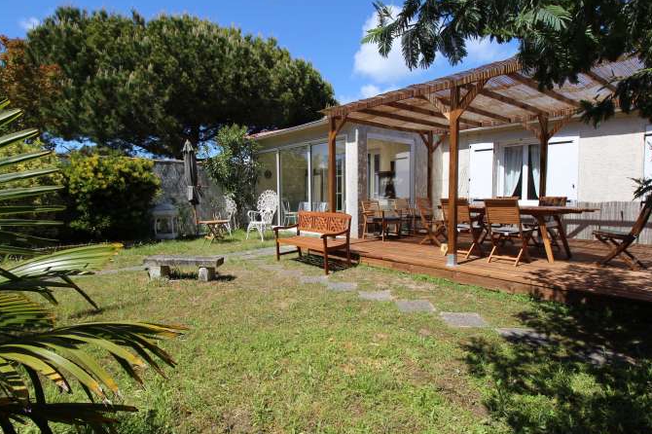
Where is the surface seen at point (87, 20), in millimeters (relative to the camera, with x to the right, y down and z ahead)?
(-9039, -7440, 14217)

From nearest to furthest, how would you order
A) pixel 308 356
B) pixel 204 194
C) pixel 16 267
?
pixel 16 267
pixel 308 356
pixel 204 194

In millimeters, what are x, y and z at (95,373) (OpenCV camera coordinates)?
(-522, 355, 848)

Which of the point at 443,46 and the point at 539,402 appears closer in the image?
the point at 443,46

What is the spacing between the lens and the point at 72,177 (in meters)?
7.96

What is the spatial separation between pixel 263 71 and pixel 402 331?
14.0 meters

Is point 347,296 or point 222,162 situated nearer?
point 347,296

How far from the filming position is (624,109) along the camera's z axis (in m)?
2.08

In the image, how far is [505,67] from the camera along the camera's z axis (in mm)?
4513

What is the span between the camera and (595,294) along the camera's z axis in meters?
3.87

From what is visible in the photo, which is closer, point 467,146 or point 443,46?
point 443,46

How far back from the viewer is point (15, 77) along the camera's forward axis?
1191 centimetres

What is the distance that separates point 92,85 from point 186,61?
3370 millimetres

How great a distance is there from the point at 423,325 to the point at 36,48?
54.8 ft

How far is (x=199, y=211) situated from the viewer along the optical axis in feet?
37.7

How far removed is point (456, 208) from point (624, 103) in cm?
339

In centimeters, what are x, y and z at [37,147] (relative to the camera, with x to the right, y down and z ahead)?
(-660, -160, 861)

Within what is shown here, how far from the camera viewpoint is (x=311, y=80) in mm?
16704

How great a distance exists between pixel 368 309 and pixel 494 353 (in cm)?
145

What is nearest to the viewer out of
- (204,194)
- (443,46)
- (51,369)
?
(51,369)

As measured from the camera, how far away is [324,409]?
7.56 feet

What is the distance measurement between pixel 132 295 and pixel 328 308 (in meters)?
2.60

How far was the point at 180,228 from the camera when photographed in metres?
10.7
